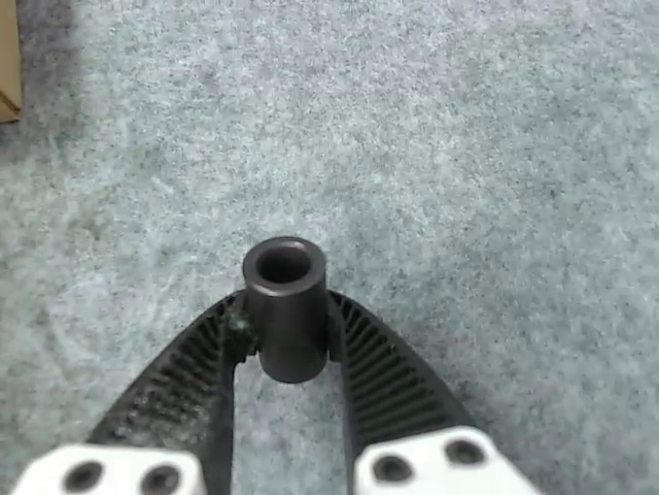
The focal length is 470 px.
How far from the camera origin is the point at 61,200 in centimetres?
16.1

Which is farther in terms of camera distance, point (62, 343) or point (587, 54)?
point (587, 54)

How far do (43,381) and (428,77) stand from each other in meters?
0.17

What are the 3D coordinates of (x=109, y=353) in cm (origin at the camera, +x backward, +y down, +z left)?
(-14.5, 3.5, 6.6)

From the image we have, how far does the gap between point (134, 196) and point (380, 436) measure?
4.71 inches

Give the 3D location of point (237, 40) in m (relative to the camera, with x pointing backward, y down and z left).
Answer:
(-0.181, -0.077, 0.034)

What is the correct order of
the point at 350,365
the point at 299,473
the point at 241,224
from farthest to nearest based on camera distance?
the point at 241,224
the point at 299,473
the point at 350,365

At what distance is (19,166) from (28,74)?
0.04 meters

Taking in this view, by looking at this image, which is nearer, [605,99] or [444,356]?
[444,356]

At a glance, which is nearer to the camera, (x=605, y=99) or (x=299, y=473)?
(x=299, y=473)

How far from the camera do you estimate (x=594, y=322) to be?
148 millimetres

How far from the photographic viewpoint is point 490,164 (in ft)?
0.54

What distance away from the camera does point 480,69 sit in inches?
6.99

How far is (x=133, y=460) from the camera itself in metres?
0.07

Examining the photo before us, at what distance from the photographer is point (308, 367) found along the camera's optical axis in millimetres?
123

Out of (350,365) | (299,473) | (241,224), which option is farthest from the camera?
(241,224)

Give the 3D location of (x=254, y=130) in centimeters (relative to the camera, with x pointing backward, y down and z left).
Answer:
(-17.0, -4.0, 2.5)

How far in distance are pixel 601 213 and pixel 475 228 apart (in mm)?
43

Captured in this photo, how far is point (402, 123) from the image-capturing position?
0.560ft

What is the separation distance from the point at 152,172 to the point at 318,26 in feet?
0.28

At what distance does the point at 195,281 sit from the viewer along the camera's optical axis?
0.499 feet

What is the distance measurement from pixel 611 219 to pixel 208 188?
0.451 ft

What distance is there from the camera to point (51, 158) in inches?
6.54
